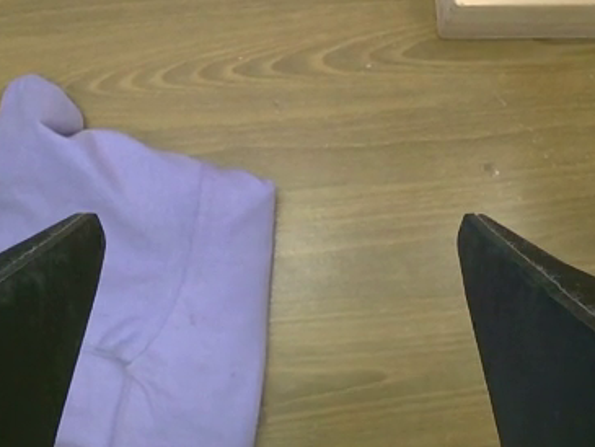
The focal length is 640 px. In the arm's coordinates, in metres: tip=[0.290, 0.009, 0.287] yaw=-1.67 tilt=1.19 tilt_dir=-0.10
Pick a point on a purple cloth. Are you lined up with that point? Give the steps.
Purple cloth: pixel (165, 392)
Spot straight below the gripper: (292, 308)
Gap right in the image ≈ -0.072 m
Gap up in the image ≈ -0.048 m
Image right, in the arm's axes = (cos(yaw), sin(yaw)) = (cos(-1.67), sin(-1.67)) = (-0.099, -0.995)
Image up, in the arm's axes = (-sin(yaw), cos(yaw)) = (0.995, -0.099)
Move = gap right × image right + gap up × image up = -0.072 × (-0.099, -0.995) + (-0.048) × (0.995, -0.099) = (-0.041, 0.076) m
Goal = tip + move = (0.290, 0.009) + (-0.041, 0.076) = (0.249, 0.085) m
Length of the move = √((-0.041)² + 0.076²) = 0.086 m
Lined up (within 0.02 m)? 0.086 ≥ 0.02, so no
